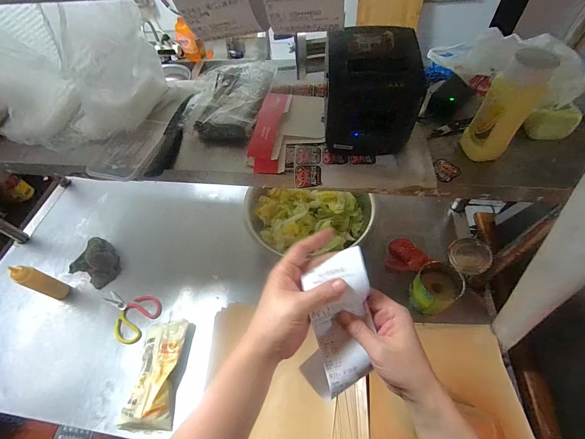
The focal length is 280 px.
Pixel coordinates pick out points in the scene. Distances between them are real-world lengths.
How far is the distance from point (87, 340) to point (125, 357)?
0.137m

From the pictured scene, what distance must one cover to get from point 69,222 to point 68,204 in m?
0.104

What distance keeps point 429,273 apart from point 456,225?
302mm

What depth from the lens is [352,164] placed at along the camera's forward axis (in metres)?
0.494

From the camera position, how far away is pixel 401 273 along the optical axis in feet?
2.687

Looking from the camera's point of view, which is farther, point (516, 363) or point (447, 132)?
point (516, 363)

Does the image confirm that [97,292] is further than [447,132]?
Yes

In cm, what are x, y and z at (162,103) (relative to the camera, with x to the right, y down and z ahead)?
(-28.9, -25.8, 62.9)

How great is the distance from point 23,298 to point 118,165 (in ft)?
2.173

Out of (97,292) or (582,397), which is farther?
(97,292)

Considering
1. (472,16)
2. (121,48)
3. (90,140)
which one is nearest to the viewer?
(121,48)

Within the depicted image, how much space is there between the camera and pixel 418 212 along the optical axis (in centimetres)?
84.7

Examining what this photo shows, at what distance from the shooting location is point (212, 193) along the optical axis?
1.014 meters

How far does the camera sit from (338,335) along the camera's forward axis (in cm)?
37.4

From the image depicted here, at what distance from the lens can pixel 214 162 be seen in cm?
54.8

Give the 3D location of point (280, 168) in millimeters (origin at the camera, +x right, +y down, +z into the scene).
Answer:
(-20, -89, 489)

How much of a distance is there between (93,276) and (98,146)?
489mm

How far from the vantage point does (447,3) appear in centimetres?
121.2

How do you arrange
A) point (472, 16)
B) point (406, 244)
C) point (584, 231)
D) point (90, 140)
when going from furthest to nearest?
1. point (472, 16)
2. point (406, 244)
3. point (90, 140)
4. point (584, 231)

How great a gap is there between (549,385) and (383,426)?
19.29 inches

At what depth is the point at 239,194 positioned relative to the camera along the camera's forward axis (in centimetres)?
101.1

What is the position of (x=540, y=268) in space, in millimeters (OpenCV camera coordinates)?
(417, 82, 475)

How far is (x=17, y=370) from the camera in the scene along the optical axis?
74.9 cm
